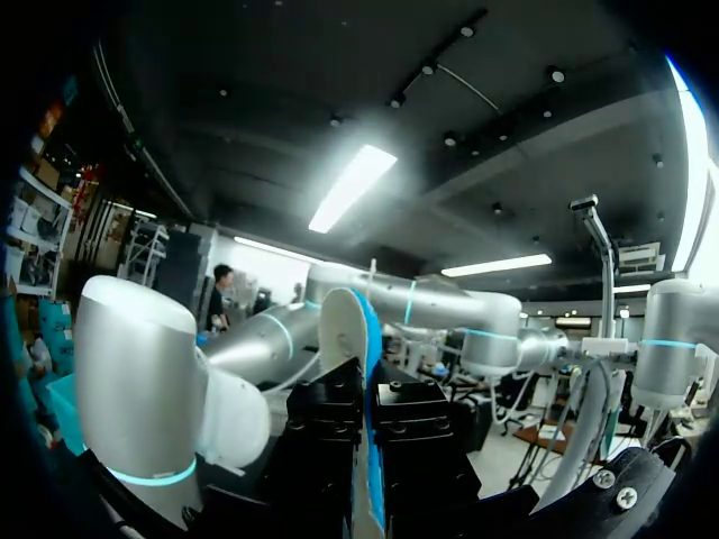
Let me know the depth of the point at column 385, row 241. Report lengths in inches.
roughly 177.8 inches
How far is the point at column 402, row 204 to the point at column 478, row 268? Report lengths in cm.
roughly 185.1 centimetres
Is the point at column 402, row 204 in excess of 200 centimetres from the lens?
yes
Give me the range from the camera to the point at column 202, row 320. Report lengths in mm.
roughly 1500 millimetres
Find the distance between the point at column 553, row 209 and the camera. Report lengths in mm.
roughly 2393 millimetres
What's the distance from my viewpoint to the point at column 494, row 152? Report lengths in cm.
roughly 169.8 centimetres
